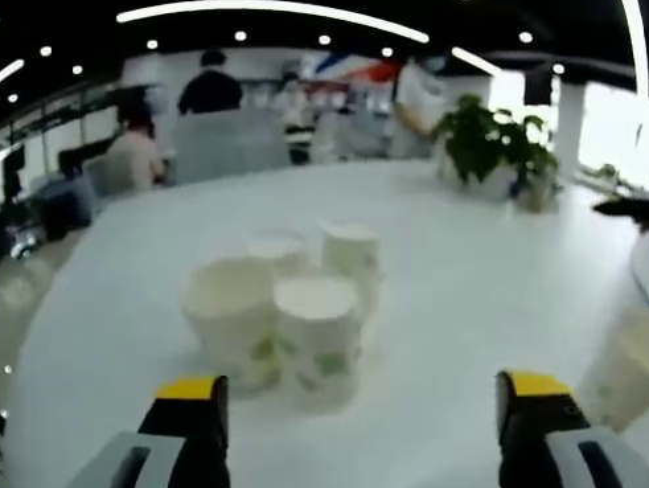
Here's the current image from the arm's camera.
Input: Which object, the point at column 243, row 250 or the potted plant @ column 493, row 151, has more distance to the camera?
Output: The potted plant @ column 493, row 151
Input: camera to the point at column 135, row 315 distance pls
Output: 264 millimeters
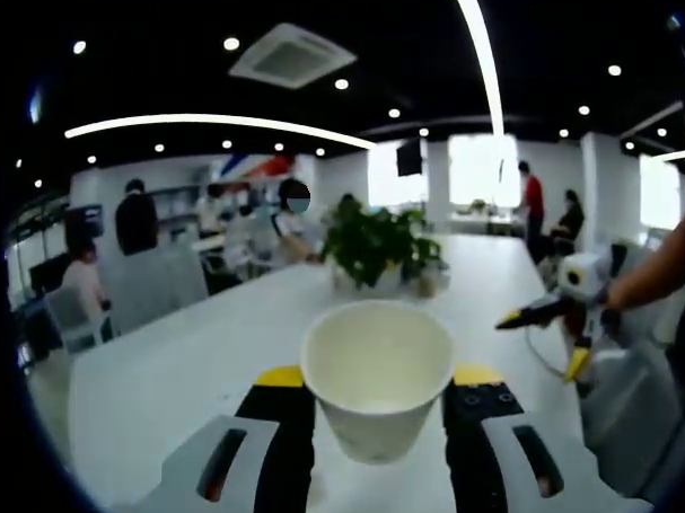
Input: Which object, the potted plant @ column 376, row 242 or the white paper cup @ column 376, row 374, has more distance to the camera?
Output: The potted plant
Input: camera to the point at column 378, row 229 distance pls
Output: 695 millimeters
